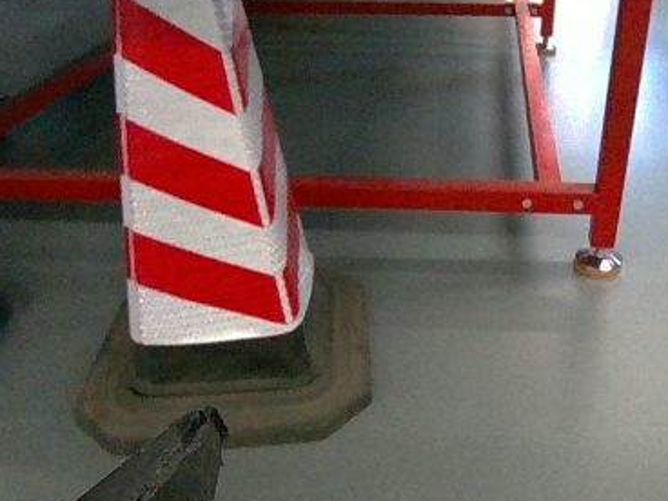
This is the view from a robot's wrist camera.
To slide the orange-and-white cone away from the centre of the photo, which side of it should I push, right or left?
right

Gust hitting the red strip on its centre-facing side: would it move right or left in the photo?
left

